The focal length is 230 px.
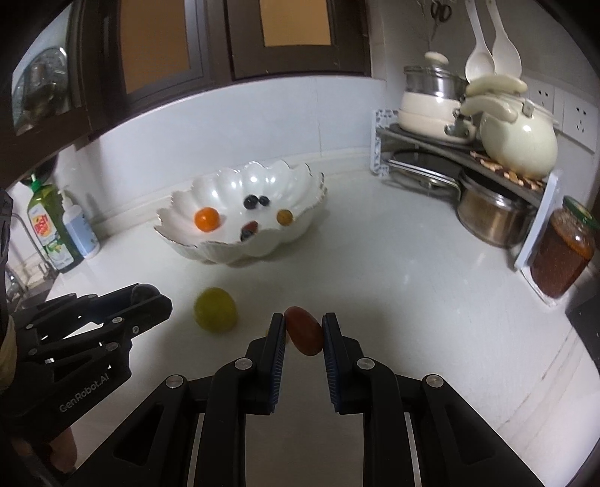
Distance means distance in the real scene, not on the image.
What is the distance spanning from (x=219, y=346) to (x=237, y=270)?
115 millimetres

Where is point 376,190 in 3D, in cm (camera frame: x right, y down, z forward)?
(15.4, -14.2, 45.8)

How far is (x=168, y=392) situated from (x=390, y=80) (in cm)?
64.8

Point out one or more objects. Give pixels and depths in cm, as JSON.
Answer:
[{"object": "white scalloped bowl", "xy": [221, 253], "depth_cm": 25.9}, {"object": "small reddish-brown fruit", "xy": [305, 332], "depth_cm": 10.9}, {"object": "yellow-green round fruit", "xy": [215, 309], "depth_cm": 20.9}]

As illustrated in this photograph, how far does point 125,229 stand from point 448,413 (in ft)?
2.096

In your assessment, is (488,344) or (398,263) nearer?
(488,344)

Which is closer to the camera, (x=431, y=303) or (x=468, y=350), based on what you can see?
(x=468, y=350)

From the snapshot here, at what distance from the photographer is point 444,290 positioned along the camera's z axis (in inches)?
9.69

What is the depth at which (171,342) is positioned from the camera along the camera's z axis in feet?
0.725

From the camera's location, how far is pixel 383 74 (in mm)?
414

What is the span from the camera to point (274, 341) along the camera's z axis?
9.0 centimetres

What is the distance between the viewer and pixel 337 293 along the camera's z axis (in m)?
0.263

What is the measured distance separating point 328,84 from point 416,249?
1.288 ft

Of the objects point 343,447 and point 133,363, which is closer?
point 343,447

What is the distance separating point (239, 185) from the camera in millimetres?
443

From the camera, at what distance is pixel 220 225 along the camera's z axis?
1.246 feet

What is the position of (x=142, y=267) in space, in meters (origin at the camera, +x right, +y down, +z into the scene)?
(-0.276, 0.017, 0.328)

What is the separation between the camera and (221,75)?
0.373m
